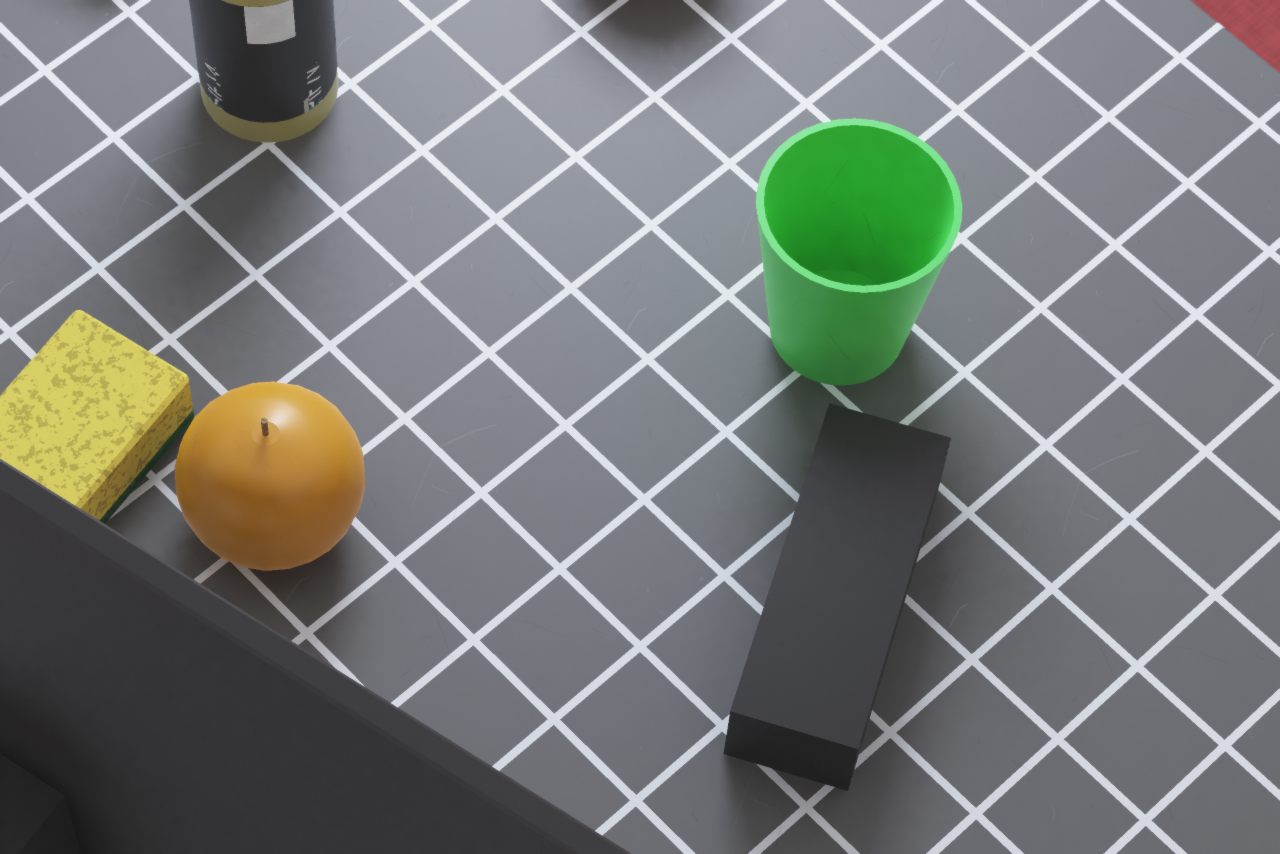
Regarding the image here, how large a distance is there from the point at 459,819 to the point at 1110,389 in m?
0.641

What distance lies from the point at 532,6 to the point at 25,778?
1.904ft

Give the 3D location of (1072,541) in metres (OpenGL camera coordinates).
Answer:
(0.174, -0.046, -1.364)

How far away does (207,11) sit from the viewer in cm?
137.2

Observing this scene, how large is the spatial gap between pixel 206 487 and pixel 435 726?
0.128m

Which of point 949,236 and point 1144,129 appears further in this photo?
point 1144,129

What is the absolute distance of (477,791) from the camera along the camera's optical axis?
79.3 cm

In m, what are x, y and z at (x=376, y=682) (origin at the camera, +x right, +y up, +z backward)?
(-0.102, -0.099, -1.321)

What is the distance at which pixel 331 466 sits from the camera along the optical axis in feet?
4.265

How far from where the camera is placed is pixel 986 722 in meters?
1.323

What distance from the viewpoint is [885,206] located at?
137.9cm

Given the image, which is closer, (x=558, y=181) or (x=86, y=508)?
(x=86, y=508)

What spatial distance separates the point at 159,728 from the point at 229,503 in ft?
1.314

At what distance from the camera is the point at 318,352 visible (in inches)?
54.81

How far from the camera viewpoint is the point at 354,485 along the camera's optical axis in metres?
1.311

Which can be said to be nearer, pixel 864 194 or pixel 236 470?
pixel 236 470

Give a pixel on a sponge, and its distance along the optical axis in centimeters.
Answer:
(92, 415), 133.6 centimeters

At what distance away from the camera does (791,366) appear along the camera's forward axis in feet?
4.582
